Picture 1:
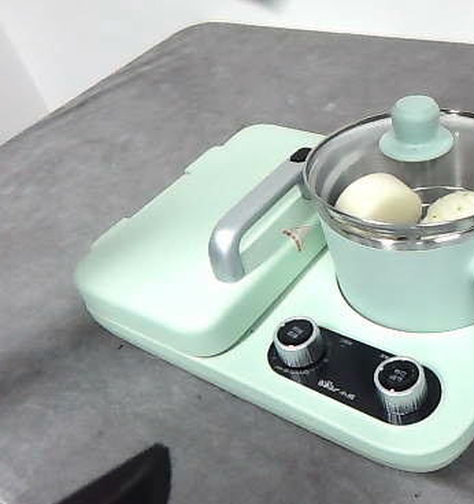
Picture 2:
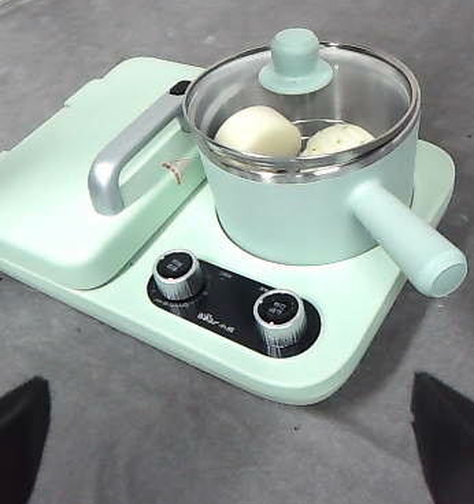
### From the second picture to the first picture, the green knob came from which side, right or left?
left

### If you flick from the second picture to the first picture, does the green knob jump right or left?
right

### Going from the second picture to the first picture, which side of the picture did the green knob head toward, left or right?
right

